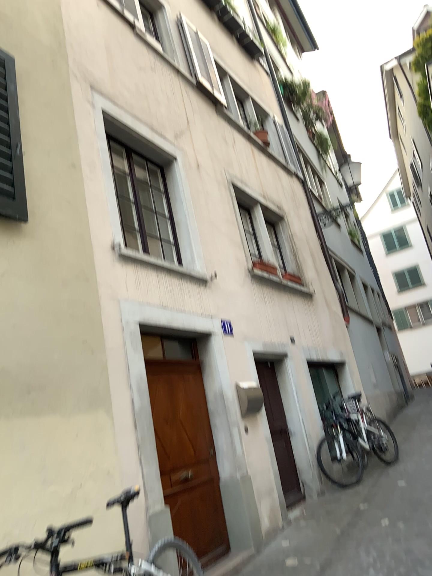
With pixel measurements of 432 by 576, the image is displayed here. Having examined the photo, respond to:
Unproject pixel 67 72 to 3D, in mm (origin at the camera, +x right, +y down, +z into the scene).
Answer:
(-1235, -1773, 3982)

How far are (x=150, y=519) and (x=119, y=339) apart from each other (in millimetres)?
1243

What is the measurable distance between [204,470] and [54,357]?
2023 mm

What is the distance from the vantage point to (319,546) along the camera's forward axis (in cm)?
411

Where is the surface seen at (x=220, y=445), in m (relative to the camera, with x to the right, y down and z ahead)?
(0.03, 1.49, 4.50)

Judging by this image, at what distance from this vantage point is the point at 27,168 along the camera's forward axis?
3285 mm

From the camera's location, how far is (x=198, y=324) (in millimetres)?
4582

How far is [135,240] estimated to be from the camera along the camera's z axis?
443cm

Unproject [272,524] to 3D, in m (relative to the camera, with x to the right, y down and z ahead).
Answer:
(0.54, 2.31, 4.68)

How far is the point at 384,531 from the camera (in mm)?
4141

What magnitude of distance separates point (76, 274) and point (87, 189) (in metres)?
0.79

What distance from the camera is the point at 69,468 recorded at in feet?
9.27

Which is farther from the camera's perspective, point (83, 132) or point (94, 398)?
point (83, 132)

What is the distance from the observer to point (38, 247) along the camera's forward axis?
10.3 ft

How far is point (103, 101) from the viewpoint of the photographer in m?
4.53

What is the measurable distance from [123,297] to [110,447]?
45.2 inches

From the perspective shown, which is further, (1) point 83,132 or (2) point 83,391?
(1) point 83,132

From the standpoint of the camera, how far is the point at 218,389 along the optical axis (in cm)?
463

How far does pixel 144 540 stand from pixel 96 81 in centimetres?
388

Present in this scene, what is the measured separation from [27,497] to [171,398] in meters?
1.80
